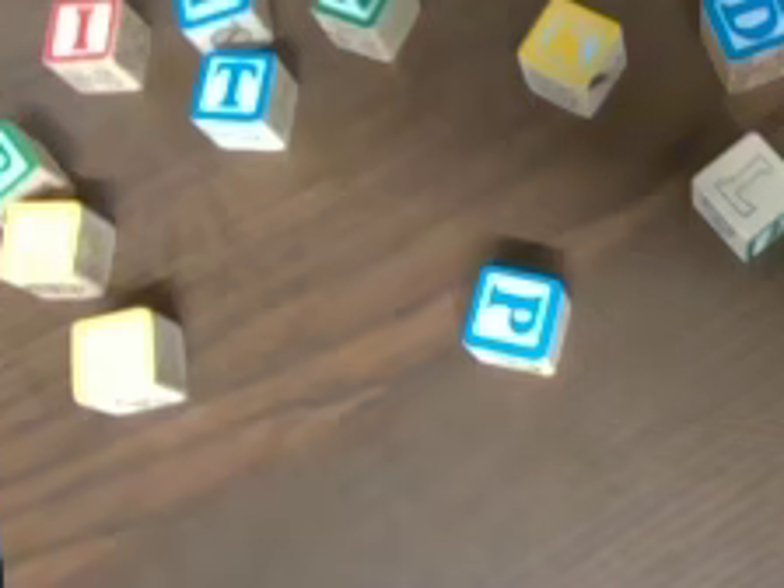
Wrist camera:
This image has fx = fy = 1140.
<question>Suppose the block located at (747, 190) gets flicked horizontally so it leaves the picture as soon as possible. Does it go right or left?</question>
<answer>right</answer>
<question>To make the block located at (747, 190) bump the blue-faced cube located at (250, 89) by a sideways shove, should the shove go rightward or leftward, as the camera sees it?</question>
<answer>leftward</answer>
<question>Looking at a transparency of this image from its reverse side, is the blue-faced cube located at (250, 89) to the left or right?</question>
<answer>right</answer>
